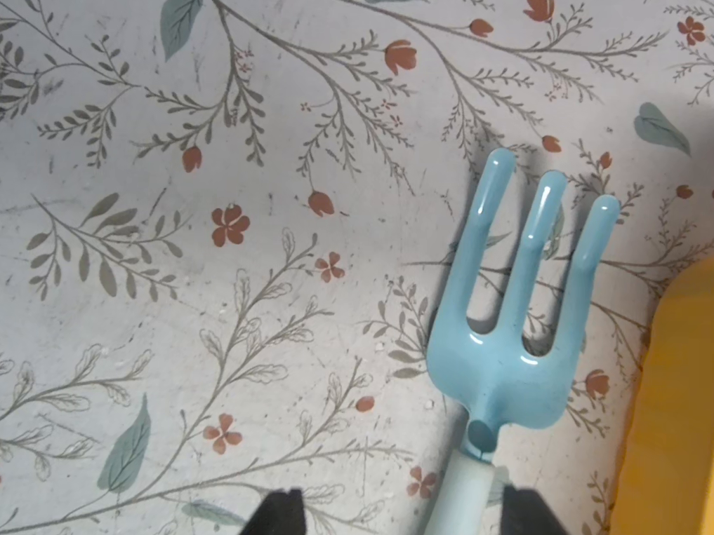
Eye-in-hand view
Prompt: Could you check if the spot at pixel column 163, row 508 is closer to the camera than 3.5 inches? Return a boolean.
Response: false

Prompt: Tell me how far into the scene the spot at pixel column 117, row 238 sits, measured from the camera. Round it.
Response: Looks like 8 inches.

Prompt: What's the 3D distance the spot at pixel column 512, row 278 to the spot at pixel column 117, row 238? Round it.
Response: roughly 7 inches

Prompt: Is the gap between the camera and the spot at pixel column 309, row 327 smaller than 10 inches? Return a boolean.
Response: true

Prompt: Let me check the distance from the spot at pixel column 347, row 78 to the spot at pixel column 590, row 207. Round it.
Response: About 5 inches.

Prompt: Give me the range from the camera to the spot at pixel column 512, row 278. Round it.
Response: Somewhere near 8 inches.

